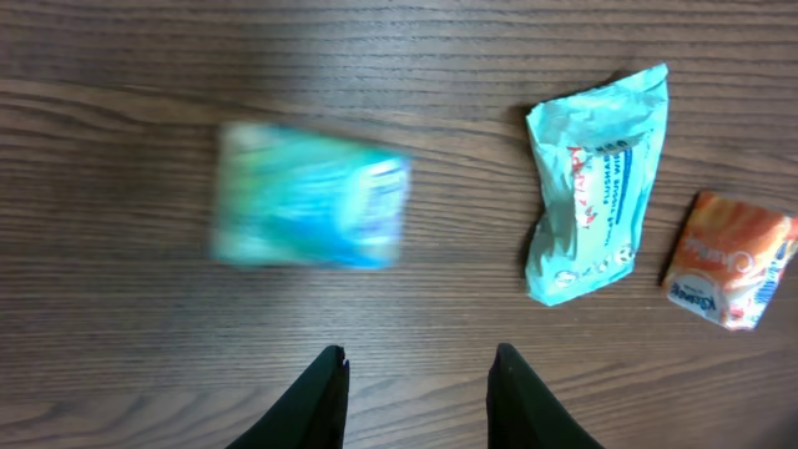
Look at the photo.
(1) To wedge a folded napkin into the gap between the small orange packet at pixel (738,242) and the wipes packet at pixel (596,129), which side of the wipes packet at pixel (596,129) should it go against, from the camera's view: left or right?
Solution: right
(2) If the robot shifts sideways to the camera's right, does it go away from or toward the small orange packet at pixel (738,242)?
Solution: toward
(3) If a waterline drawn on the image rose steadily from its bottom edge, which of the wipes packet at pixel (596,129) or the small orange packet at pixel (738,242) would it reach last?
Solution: the wipes packet
